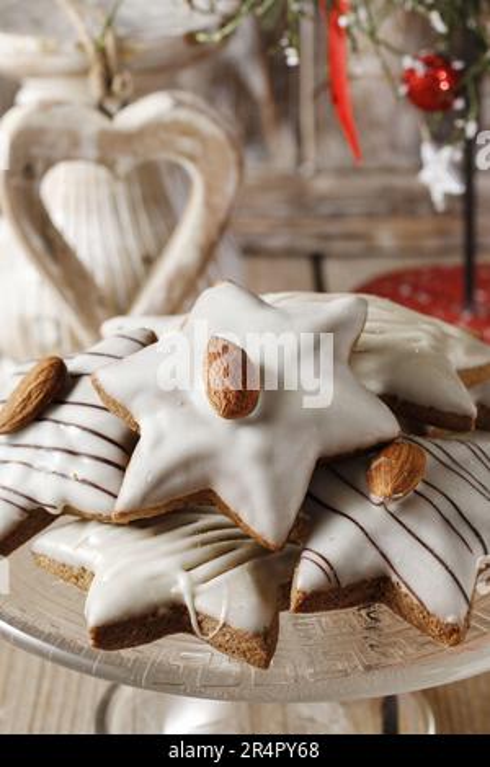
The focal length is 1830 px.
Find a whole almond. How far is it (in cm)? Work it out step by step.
Position in the image: (231, 379)
Edge pixels: (218, 336), (240, 416)
Apparent size = √((240 - 218)² + (416 - 336)²) = 83 px
True size ≈ 2.3 cm
Distance from the camera = focal length · true size / apparent size = 1830 · 2.3 / 83 = 50.7 cm
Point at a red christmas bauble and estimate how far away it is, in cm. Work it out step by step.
Position in the image: (432, 84)
Edge pixels: (423, 54), (438, 111)
Apparent size = √((438 - 423)² + (111 - 54)²) = 59 px
True size ≈ 2.4 cm
Distance from the camera = focal length · true size / apparent size = 1830 · 2.4 / 59 = 74.4 cm
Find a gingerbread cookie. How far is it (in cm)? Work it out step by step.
Position in the image: (240, 420)
Edge pixels: (129, 465), (361, 328)
Apparent size = √((361 - 129)² + (465 - 328)²) = 269 px
True size ≈ 7.5 cm
Distance from the camera = focal length · true size / apparent size = 1830 · 7.5 / 269 = 51.0 cm
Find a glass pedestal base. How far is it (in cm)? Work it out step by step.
Position in the image: (257, 715)
Edge pixels: (97, 715), (433, 718)
Apparent size = √((433 - 97)² + (718 - 715)²) = 336 px
True size ≈ 12.0 cm
Distance from the camera = focal length · true size / apparent size = 1830 · 12.0 / 336 = 65.4 cm
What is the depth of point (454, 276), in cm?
93.8
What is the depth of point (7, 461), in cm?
52.8
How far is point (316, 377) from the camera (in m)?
0.52
